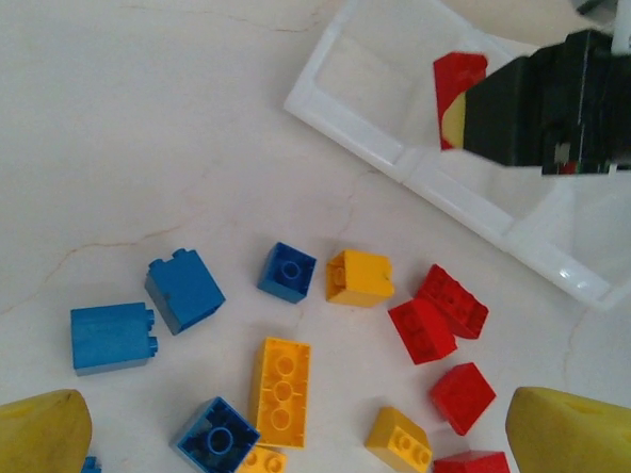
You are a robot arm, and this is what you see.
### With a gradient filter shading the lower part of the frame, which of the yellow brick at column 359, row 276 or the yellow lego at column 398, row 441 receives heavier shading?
the yellow lego

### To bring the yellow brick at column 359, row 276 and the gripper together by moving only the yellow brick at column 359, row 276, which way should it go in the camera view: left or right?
left

